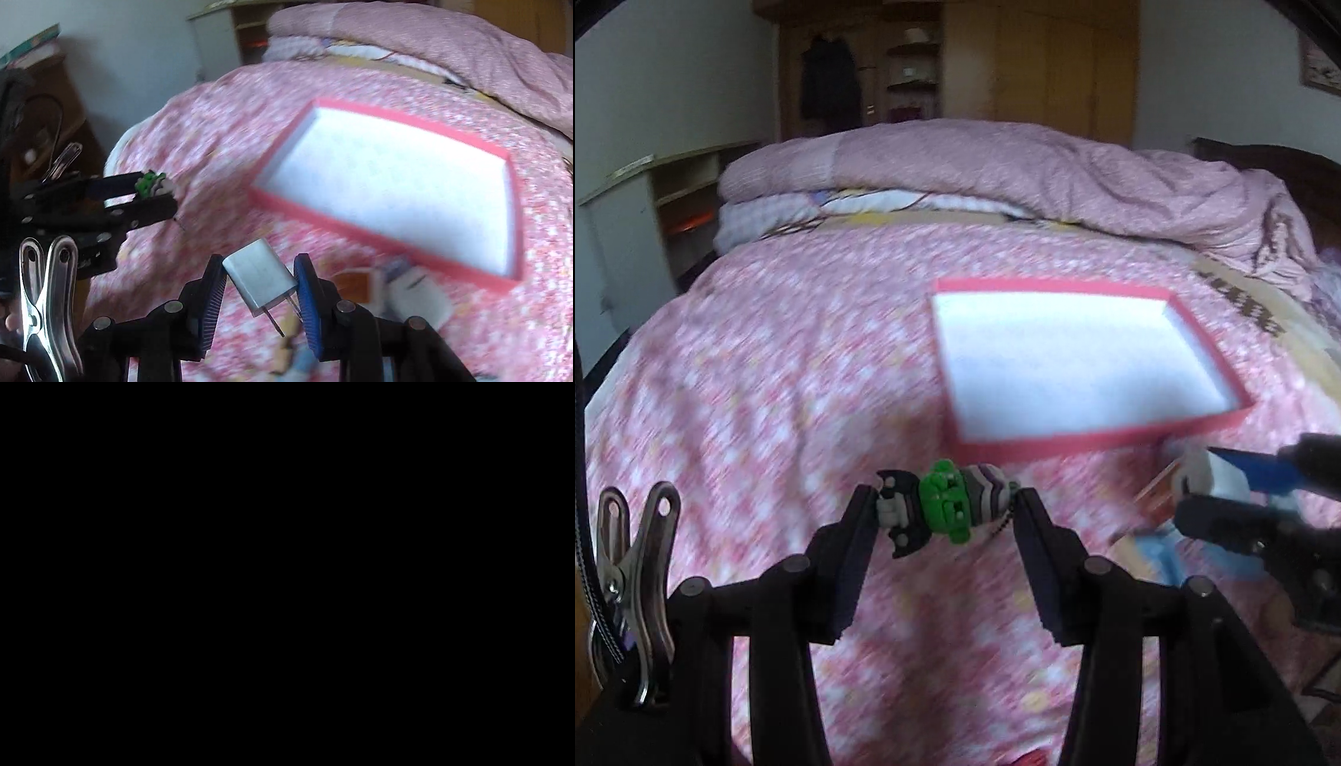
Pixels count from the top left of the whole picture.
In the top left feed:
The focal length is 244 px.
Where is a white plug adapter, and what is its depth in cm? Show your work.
Location: (261, 278)
Endpoints: (237, 290), (281, 262)
Apparent span = sqrt((281 - 237)**2 + (290 - 262)**2) = 52 px
Actual span ~ 2.4 cm
Depth = focal length * actual span / apparent span = 244 * 2.4 / 52 = 11.3 cm
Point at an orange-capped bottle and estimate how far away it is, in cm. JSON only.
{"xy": [357, 282], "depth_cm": 14.7}
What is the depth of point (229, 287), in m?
0.205
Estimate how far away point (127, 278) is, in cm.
23.3
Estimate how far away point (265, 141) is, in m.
0.319
